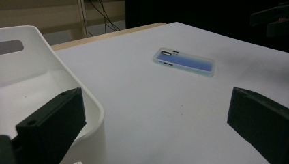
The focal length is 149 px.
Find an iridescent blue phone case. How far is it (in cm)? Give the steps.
Position in the image: (185, 61)
Edges: (155, 54), (214, 68)
Apparent span = sqrt((214 - 155)**2 + (68 - 54)**2) = 61 px
Actual span ~ 15.2 cm
Depth = focal length * actual span / apparent span = 149 * 15.2 / 61 = 37.1 cm
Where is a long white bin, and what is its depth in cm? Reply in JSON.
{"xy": [34, 78], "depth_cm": 29.0}
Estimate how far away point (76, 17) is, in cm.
152.7
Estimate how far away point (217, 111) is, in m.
0.248
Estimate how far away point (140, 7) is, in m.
1.419
